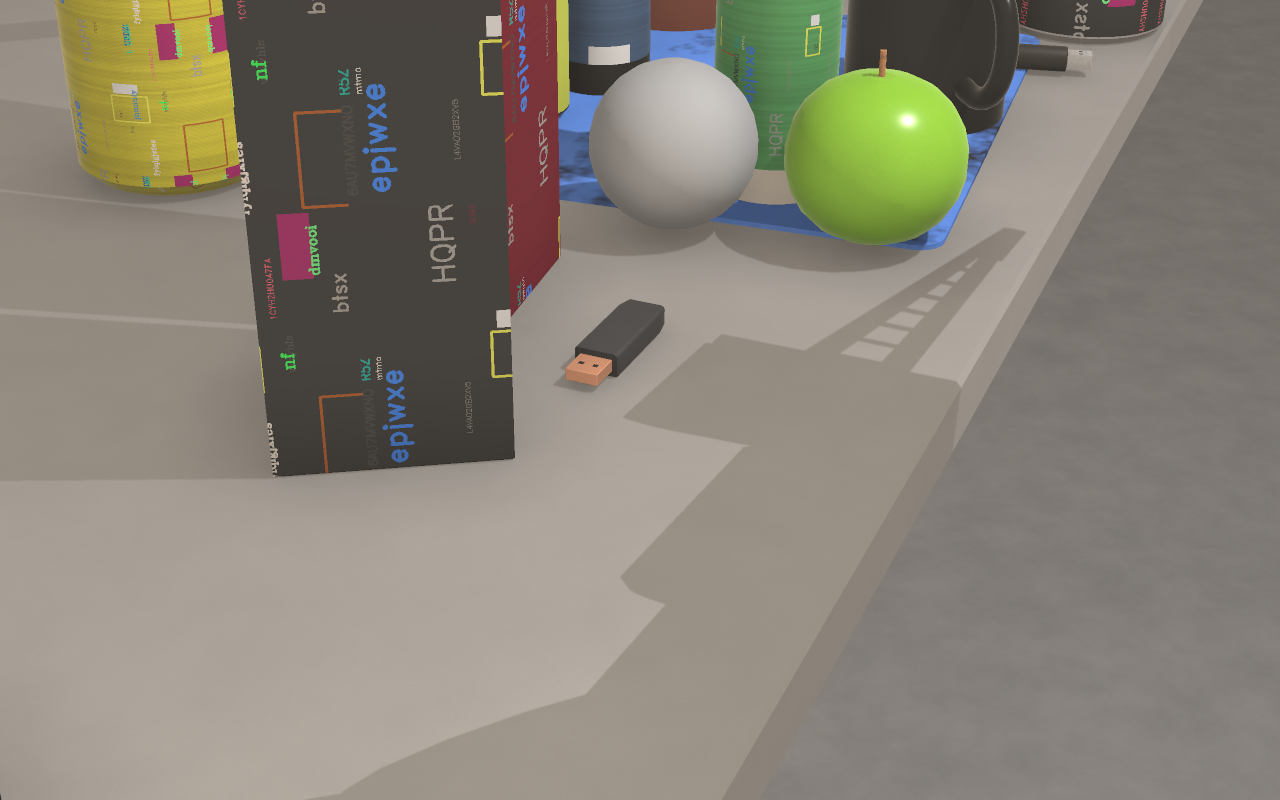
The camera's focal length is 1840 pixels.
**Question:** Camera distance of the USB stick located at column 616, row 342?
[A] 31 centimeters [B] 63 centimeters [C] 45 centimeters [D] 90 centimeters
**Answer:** [B] 63 centimeters

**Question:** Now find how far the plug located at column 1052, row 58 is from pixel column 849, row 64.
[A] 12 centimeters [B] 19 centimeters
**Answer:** [A] 12 centimeters

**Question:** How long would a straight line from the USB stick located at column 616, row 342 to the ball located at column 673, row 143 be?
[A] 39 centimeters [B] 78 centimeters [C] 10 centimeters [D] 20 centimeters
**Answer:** [C] 10 centimeters

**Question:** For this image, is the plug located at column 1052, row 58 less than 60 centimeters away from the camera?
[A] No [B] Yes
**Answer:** [A] No

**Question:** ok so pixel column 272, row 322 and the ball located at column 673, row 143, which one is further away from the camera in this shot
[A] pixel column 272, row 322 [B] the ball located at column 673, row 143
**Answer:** [B] the ball located at column 673, row 143

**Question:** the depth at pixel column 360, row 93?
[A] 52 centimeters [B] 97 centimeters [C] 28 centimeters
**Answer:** [A] 52 centimeters

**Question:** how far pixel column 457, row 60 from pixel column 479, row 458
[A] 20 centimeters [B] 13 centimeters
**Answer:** [B] 13 centimeters

